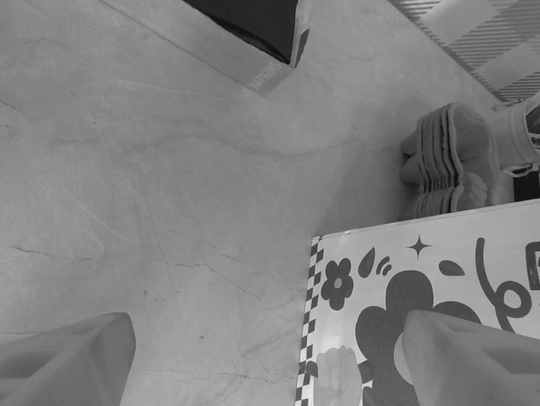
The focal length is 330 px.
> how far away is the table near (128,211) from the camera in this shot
10.4in.
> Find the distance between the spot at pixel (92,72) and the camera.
10.6in.
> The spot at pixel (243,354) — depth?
11.5in.
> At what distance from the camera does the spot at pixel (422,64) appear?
21.2in.
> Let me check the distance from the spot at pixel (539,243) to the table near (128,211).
10.6in.
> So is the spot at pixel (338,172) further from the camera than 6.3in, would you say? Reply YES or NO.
YES.
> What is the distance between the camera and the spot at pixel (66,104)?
10.0in.
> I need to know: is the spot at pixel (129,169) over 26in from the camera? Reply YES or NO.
NO.
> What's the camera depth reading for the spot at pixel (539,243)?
6.7in.
